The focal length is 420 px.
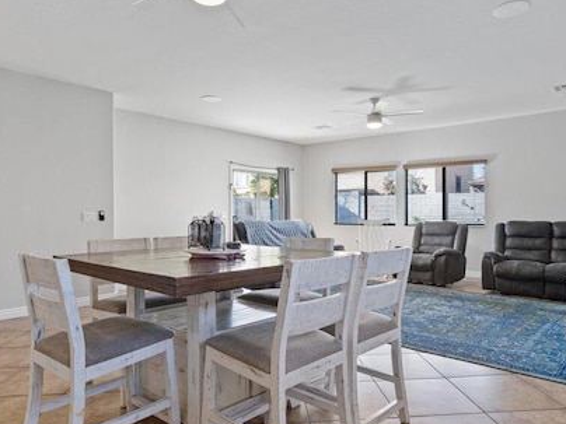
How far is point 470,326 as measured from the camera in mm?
3703

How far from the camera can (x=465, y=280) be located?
6.31 meters

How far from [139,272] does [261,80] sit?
3314mm

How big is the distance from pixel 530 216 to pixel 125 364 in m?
6.15

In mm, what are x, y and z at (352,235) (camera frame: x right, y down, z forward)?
(1357, 468, 8042)

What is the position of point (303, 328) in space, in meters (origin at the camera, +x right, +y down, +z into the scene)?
(0.08, 0.42, 1.51)

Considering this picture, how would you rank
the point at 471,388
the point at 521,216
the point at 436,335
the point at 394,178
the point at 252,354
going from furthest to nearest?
the point at 394,178, the point at 521,216, the point at 436,335, the point at 471,388, the point at 252,354

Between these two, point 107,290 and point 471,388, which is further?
point 107,290

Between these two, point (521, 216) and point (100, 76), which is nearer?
point (100, 76)

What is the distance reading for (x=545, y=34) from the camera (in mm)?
3272

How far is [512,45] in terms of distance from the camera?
350 centimetres

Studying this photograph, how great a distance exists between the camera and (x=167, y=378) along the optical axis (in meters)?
1.88

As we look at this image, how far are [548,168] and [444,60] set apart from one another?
3180 millimetres

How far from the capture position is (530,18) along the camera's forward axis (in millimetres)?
3014

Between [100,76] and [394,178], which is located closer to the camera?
[100,76]

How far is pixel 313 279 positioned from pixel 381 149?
6.53 metres

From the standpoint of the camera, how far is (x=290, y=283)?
4.62ft

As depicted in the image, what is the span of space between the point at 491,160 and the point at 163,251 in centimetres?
557

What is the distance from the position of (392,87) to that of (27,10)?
3452 mm

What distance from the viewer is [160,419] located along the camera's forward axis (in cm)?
214

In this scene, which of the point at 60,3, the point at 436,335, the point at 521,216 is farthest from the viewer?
the point at 521,216

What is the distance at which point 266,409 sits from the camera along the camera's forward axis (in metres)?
1.94

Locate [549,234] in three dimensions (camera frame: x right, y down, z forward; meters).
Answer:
(3.49, 0.30, 5.31)
